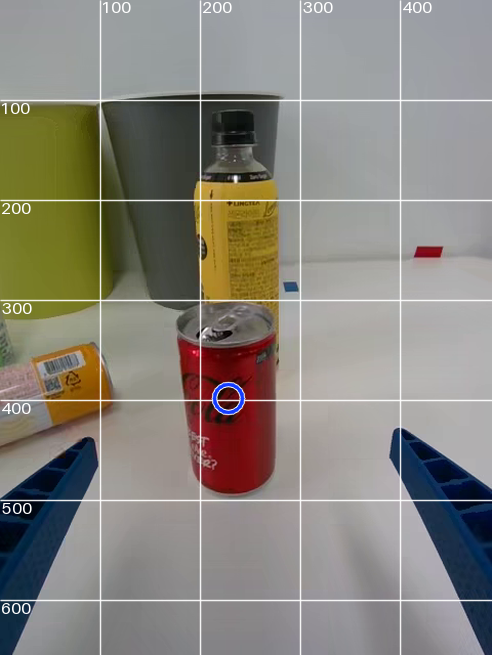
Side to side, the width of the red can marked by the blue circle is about 4.9 centimeters.
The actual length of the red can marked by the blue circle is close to 11.0 centimeters.
